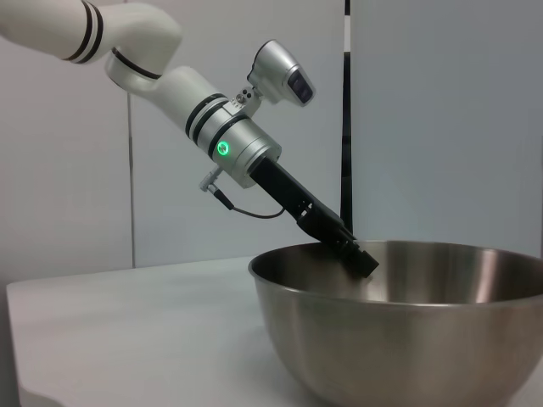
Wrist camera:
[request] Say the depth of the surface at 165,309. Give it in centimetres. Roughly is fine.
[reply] 60
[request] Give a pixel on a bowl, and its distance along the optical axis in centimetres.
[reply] 406,340, 30 cm
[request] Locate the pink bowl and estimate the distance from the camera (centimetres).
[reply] no pink bowl visible
